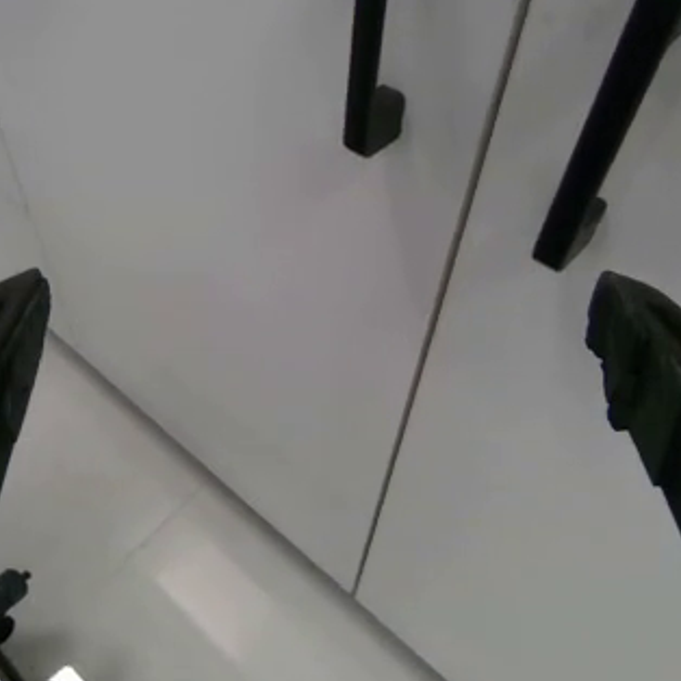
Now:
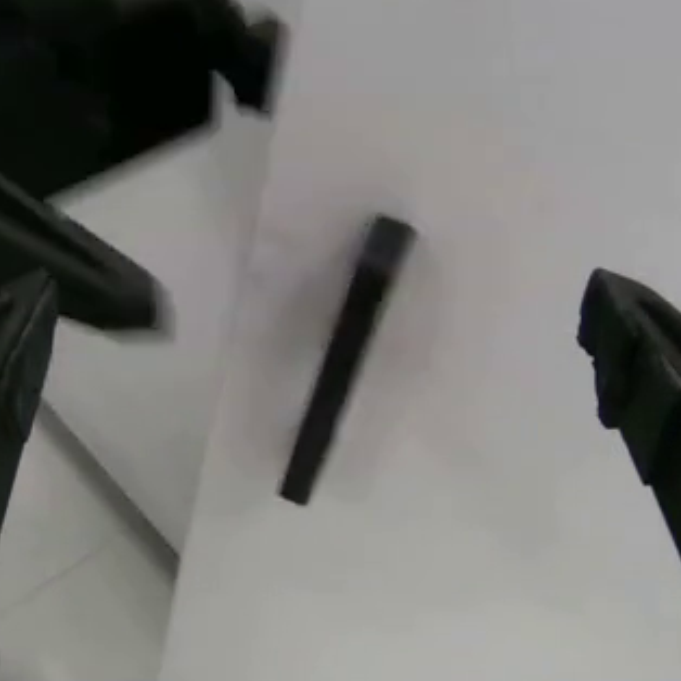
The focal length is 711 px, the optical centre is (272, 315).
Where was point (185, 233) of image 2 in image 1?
[193, 192]
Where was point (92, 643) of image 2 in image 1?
[190, 609]
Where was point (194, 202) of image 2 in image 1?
[195, 155]
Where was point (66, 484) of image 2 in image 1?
[135, 444]
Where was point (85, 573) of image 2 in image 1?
[171, 536]
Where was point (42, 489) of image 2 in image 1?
[110, 449]
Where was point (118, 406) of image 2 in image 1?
[167, 373]
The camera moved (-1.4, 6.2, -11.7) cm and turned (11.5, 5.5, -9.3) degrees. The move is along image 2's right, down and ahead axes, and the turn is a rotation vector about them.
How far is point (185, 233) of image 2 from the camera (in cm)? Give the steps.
In image 1: (193, 192)
Lens distortion: small
With the camera's turn undone = (193, 192) rotated by (-11.5, -5.5, 9.3) degrees = (134, 318)
Shift in y = 318 - 233 = 85 px
Pixels from centre = 318 - 315 = 3 px
Depth = (focal length × move down - pixels from centre × move ahead) / shift = (711 × 6.2 - 3 × (-11.7)) / 85 = (4408.2 - (-35.1)) / 85 = 4443.3 / 85 = 52.3 cm
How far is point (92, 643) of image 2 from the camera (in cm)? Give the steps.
In image 1: (190, 609)
Lens distortion: small
With the camera's turn undone = (190, 609) rotated by (-11.5, -5.5, 9.3) degrees = (41, 775)
Shift in y = 775 - 643 = 132 px
Pixels from centre = 775 - 315 = 460 px
Depth = (focal length × move down - pixels from centre × move ahead) / shift = (711 × 6.2 - 460 × (-11.7)) / 132 = (4408.2 - (-5382)) / 132 = 9790.2 / 132 = 74.2 cm
